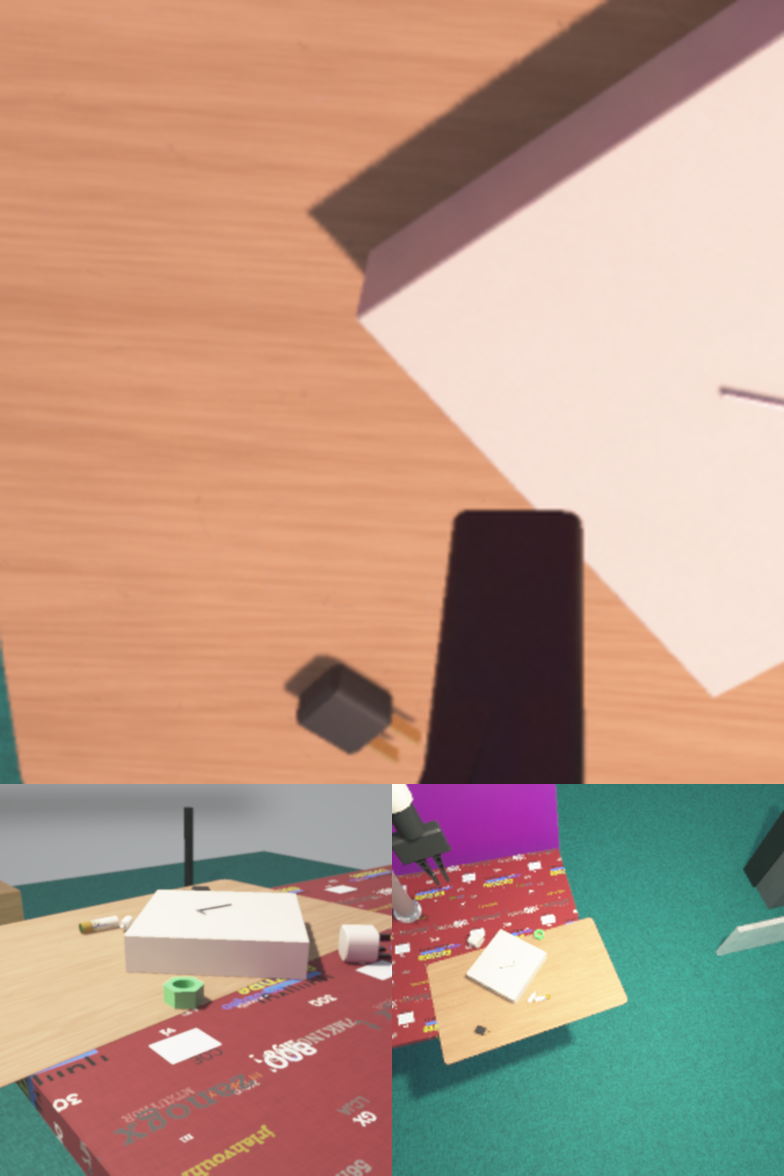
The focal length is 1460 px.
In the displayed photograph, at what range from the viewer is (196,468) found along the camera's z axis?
492 mm

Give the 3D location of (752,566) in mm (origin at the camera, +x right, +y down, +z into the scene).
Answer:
(111, 54, 444)

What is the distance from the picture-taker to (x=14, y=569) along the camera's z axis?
1.715ft

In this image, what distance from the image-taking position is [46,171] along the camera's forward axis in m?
0.44

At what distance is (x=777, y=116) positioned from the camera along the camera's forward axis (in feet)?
1.19

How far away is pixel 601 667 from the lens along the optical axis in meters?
0.53

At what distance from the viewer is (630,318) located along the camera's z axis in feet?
1.31

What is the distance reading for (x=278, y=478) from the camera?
491 mm

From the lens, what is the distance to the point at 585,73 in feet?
1.32

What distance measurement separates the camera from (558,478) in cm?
43.2
